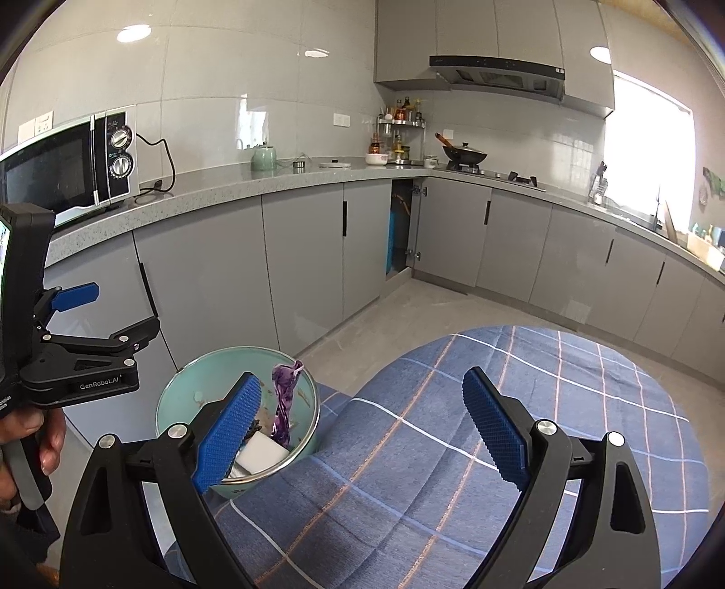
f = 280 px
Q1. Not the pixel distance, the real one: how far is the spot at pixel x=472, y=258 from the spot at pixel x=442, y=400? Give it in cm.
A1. Around 154 cm.

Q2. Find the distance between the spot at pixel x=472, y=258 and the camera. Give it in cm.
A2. Around 165 cm.

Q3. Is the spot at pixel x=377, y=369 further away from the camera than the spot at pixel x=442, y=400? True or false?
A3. True.

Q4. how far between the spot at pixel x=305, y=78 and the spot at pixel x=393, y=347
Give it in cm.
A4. Around 159 cm.

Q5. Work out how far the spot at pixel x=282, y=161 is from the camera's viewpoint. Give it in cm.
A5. Around 133 cm.

